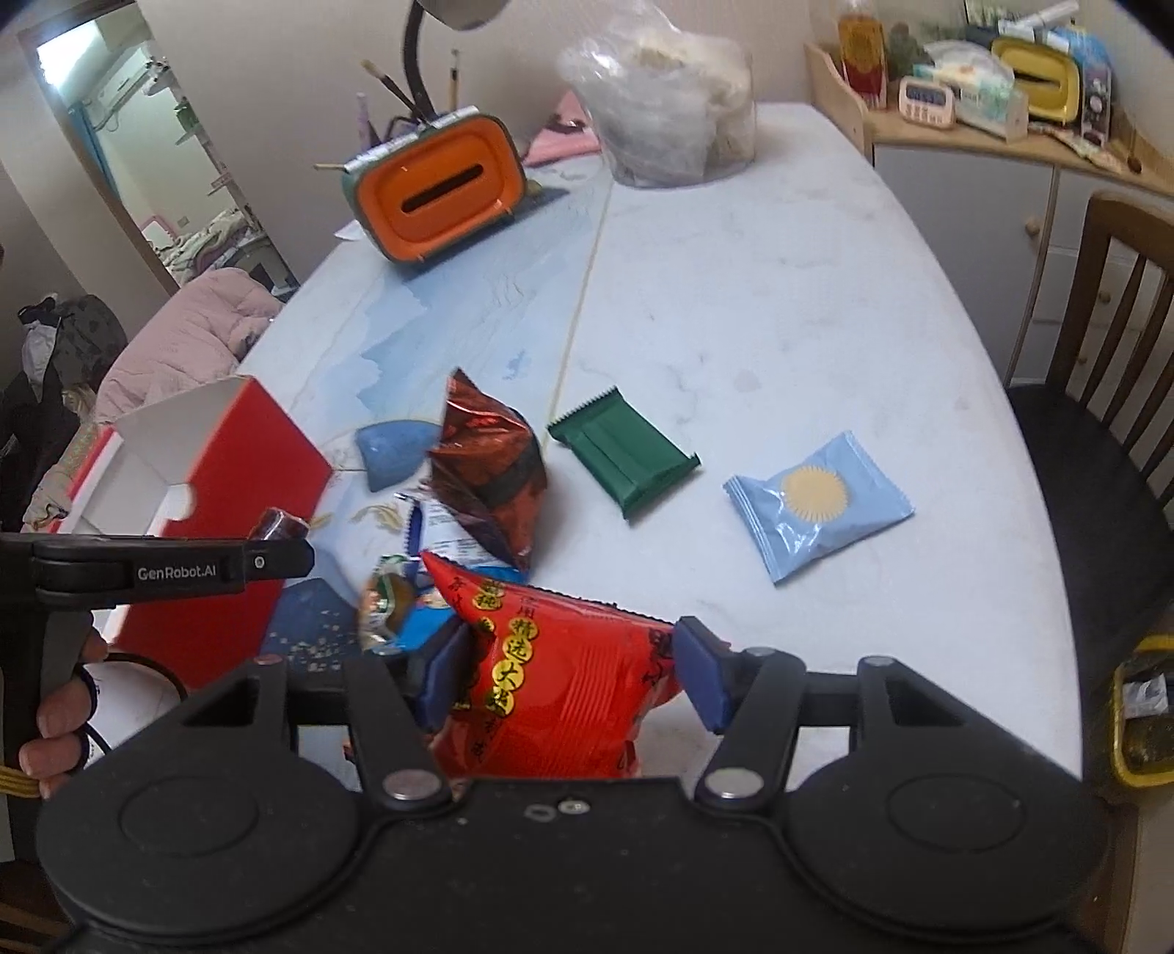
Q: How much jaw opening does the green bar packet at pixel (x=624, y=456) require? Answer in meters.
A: 0.048 meters
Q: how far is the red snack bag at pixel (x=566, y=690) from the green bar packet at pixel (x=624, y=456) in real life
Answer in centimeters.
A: 20.1 centimeters
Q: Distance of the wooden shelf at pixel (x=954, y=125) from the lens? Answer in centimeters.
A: 45.7 centimeters
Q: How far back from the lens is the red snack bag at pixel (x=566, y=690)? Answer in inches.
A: 4.9 inches
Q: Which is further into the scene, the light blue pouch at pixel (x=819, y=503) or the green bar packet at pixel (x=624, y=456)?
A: the green bar packet
